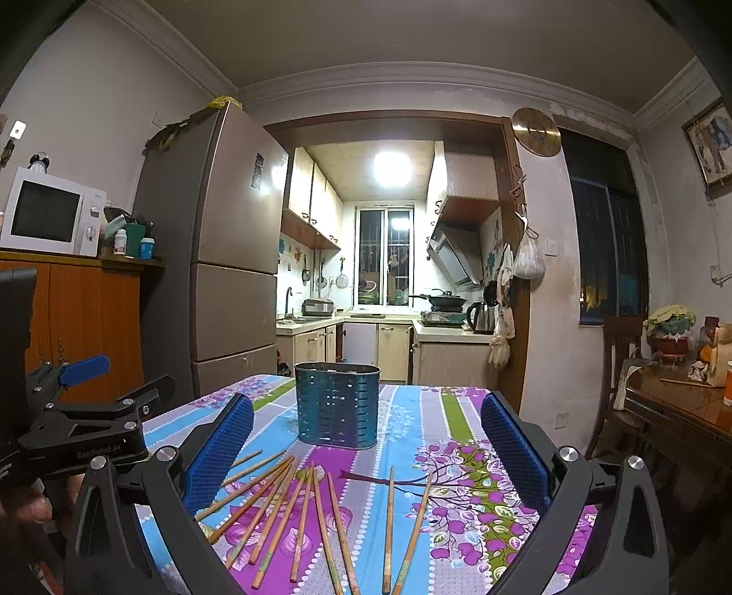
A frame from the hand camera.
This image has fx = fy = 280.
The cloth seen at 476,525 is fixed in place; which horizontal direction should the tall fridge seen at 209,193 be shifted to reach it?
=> Right
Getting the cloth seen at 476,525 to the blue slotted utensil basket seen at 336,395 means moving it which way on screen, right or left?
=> Left
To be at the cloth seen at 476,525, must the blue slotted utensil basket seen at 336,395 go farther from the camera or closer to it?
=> Closer
